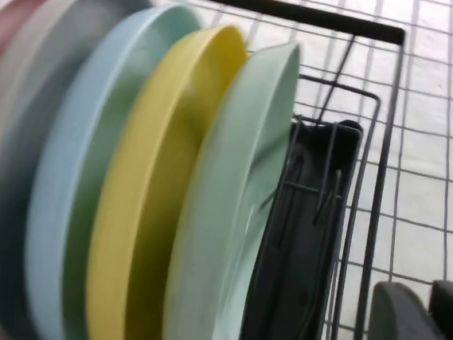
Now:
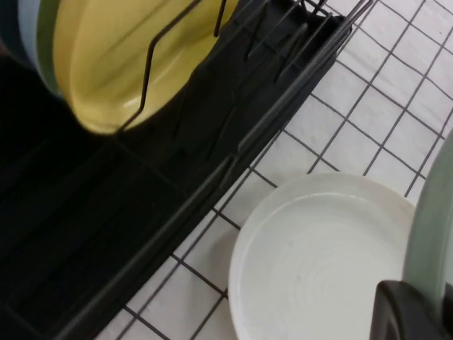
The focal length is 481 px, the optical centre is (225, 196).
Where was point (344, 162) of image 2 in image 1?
[417, 266]
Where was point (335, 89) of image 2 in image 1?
[369, 190]
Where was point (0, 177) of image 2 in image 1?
out of view
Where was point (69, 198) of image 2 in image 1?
out of view
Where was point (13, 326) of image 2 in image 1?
out of view
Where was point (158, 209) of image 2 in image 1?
out of view
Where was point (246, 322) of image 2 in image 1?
out of view
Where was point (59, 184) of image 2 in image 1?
out of view
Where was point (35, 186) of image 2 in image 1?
out of view
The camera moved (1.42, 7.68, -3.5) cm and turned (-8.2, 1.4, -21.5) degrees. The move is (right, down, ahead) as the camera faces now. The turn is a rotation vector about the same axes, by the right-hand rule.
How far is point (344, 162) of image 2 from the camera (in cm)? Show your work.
Same point in image 1: (417, 266)
Lens distortion: small
Corrected for the turn = (417, 266) rotated by (8.2, -1.4, 21.5) degrees = (375, 259)
Shift in y = 259 − 162 = 97 px
Pixels from centre = 259 − 196 = 63 px
Depth = (focal length × move down − pixels from centre × move ahead) / shift = (481 × 7.68 − 63 × (-3.5)) / 97 = (3694.08 − (-220.5)) / 97 = 3914.58 / 97 = 40.4 cm
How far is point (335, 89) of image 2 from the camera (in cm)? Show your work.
Same point in image 1: (369, 190)
Lens distortion: small
Corrected for the turn = (369, 190) rotated by (8.2, -1.4, 21.5) degrees = (362, 174)
Shift in y = 174 − 89 = 85 px
Pixels from centre = 174 − 196 = -22 px
Depth = (focal length × move down − pixels from centre × move ahead) / shift = (481 × 7.68 − (-22) × (-3.5)) / 85 = (3694.08 − 77) / 85 = 3617.08 / 85 = 42.6 cm
